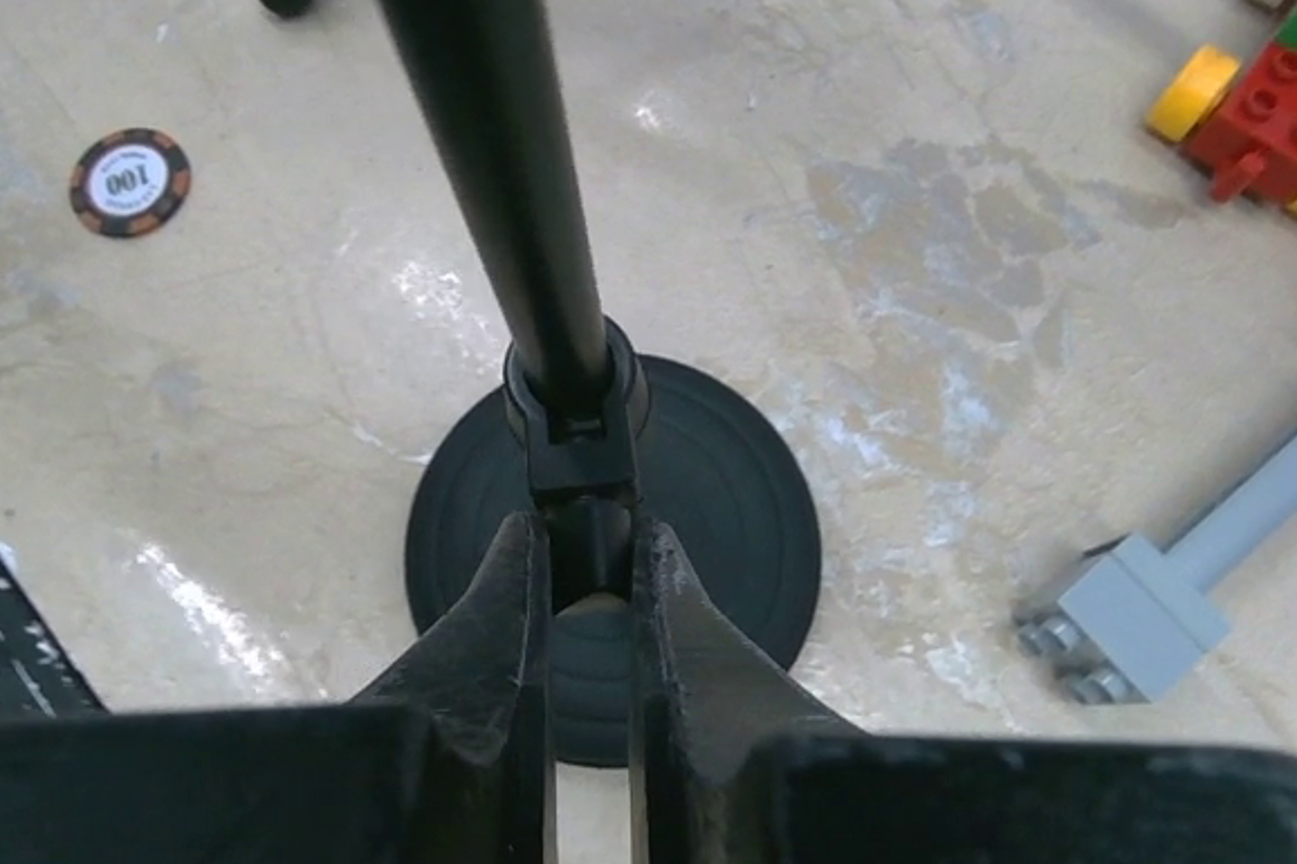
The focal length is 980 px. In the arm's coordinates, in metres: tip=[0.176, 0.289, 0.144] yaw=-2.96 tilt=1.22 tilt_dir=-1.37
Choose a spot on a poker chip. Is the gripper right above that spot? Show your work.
Poker chip: at (129, 187)
Spot straight below the gripper: (593, 596)
Error right in the picture ≈ -0.161 m
Error up in the picture ≈ 0.162 m
Picture right, in the arm's axes = (cos(yaw), sin(yaw)) = (cos(-2.96), sin(-2.96)) = (-0.984, -0.181)
Picture up, in the arm's axes = (-sin(yaw), cos(yaw)) = (0.181, -0.984)
Move = error right × picture right + error up × picture up = -0.161 × (-0.984, -0.181) + 0.162 × (0.181, -0.984) = (0.188, -0.130) m
New position = tip + move = (0.176, 0.289) + (0.188, -0.130) = (0.364, 0.159) m
Length of the move = √(0.188² + (-0.130)²) = 0.229 m
Lined up (within 0.02 m)? 0.229 ≥ 0.02, so no
